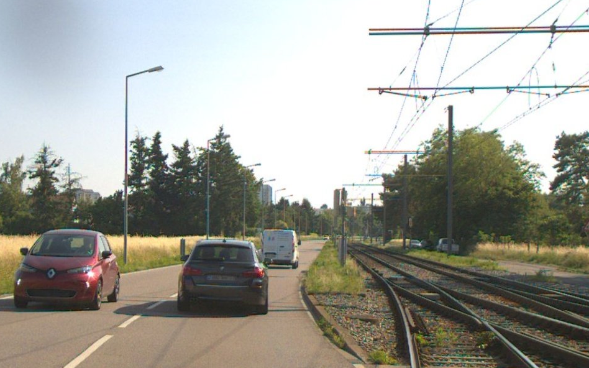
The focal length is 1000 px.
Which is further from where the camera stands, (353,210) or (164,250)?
(164,250)

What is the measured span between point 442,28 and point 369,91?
2729 millimetres

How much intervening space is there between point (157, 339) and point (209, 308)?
7.17 metres

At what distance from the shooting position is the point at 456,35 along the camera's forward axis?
30.2m

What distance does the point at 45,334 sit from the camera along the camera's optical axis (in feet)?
47.7

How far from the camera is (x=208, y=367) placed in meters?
11.4

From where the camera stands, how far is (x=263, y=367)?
11.7 m

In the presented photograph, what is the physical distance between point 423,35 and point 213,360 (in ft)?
64.7

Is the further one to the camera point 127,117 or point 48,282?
point 127,117

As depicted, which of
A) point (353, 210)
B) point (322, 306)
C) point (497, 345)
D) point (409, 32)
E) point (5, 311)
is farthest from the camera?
point (353, 210)

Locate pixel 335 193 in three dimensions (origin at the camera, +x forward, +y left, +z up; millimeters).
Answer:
(44386, -1765, -398)

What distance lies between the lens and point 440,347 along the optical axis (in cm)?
1647

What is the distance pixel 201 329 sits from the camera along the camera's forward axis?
16478mm

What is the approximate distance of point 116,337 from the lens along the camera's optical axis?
47.5 feet

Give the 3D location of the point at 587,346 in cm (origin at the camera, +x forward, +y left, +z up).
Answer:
(1685, -482, -256)

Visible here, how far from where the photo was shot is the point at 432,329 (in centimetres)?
1924

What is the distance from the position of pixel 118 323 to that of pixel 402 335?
16.1 feet

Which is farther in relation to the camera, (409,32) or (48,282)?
(409,32)

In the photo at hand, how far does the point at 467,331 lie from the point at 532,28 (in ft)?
43.8

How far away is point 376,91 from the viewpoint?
3022cm

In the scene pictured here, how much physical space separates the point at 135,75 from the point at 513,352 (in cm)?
3330

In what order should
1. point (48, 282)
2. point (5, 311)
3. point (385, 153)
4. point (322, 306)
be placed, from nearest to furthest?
point (5, 311), point (48, 282), point (322, 306), point (385, 153)

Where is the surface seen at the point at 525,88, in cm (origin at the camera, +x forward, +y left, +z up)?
(3002, -674, 265)
